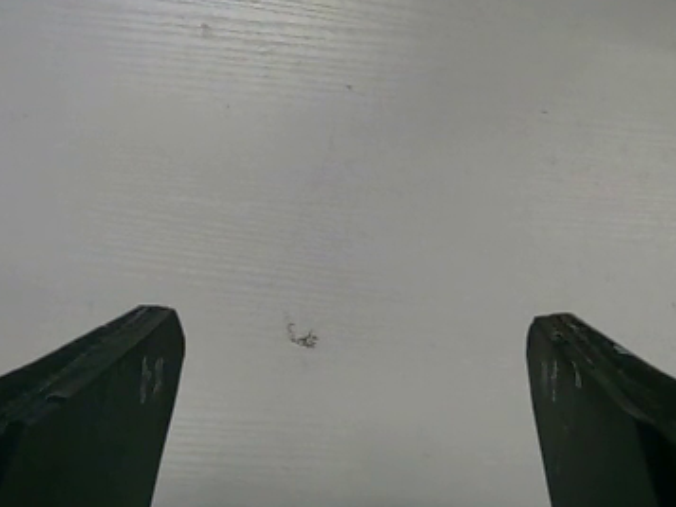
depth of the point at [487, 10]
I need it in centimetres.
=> 37.4 cm
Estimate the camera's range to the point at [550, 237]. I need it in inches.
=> 15.0 in
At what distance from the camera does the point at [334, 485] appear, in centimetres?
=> 38.0 cm
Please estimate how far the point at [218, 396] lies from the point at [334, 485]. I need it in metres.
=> 0.075 m
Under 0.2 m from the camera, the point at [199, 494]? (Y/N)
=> N
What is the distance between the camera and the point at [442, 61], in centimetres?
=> 37.4 cm
